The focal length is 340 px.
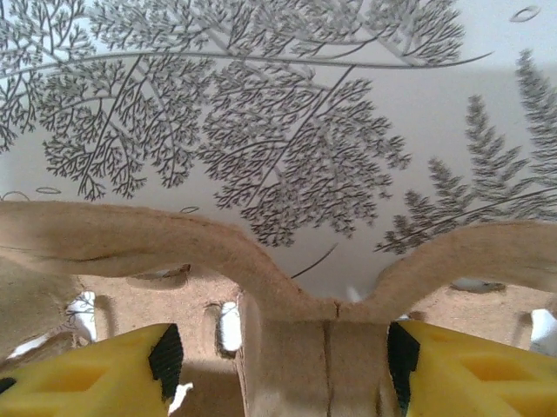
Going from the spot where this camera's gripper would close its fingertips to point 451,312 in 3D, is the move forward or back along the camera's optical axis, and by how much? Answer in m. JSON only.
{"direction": "forward", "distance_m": 0.023}

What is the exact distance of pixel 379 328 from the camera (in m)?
0.105

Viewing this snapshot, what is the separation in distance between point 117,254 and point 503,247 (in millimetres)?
116

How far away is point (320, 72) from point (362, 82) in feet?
0.042

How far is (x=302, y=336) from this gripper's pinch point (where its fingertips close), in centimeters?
1.0

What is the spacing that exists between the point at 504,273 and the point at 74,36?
0.148 metres

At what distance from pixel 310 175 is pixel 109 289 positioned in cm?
7.7

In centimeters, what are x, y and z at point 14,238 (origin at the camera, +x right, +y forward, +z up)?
(-7.6, 9.6, -0.9)

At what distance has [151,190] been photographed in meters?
0.108

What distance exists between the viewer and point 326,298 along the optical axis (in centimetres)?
11.5

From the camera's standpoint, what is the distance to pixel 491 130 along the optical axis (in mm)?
102

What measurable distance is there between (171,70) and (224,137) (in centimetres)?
2.4

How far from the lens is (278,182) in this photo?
4.22 inches

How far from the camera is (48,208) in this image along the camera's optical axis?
0.326ft

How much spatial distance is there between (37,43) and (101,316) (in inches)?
3.48

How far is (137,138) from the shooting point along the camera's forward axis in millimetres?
104

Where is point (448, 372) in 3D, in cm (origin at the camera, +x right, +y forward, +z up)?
(3.2, 6.3, -3.1)

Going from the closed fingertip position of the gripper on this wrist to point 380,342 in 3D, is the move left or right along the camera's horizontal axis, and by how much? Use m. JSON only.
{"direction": "right", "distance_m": 0.029}

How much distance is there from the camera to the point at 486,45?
0.097 metres

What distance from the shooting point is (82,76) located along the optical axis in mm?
100

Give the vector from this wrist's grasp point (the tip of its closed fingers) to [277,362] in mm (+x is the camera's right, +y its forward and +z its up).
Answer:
(-2, 7, -10)

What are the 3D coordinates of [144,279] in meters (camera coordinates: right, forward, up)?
(-0.045, 0.111, -0.023)
